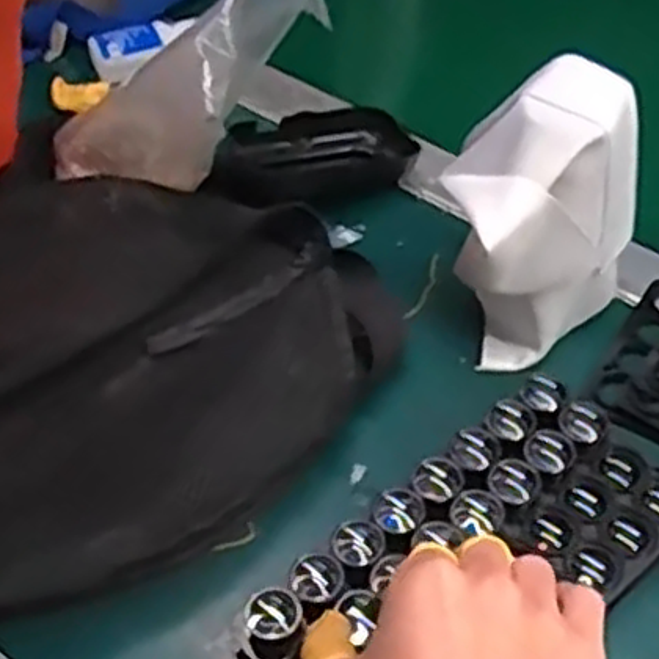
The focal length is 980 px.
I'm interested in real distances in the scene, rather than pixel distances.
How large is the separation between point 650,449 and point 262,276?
20.4cm

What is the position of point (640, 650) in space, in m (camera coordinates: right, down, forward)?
(0.133, 0.137, 0.405)

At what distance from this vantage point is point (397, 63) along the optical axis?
1.265 meters

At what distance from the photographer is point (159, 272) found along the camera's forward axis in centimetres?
49.9

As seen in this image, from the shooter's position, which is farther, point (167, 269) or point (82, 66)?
point (82, 66)

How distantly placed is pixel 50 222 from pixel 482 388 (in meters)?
0.233

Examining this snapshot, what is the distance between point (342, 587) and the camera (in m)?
0.388

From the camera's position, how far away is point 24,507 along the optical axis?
0.435 metres

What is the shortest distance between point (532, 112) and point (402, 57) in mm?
839

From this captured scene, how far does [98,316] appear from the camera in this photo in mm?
483

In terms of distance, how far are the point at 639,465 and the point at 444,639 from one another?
0.604ft

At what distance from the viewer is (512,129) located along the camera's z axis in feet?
1.511

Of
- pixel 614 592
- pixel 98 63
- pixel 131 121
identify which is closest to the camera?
pixel 614 592

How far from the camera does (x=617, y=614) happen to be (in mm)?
415

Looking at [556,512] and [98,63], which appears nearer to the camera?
[556,512]

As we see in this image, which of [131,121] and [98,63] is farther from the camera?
[98,63]

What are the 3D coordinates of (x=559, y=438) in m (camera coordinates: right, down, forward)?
(0.103, 0.049, 0.436)

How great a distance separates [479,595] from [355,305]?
0.224 metres

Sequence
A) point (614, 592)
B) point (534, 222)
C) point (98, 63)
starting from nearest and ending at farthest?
point (614, 592) < point (534, 222) < point (98, 63)

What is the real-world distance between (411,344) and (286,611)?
0.174 metres

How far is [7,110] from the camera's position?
1.812 feet

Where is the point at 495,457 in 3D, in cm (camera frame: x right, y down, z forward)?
(7.3, 5.7, 43.0)

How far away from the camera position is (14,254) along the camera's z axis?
491 mm
